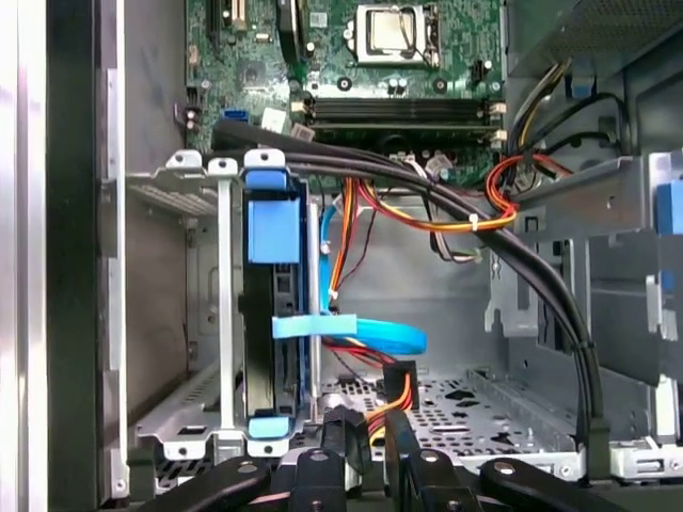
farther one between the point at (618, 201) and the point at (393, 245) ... point at (393, 245)
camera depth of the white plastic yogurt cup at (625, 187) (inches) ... No white plastic yogurt cup in view
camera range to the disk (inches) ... 7.2
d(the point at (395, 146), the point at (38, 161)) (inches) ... 10.9
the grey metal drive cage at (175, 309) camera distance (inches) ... 11.6
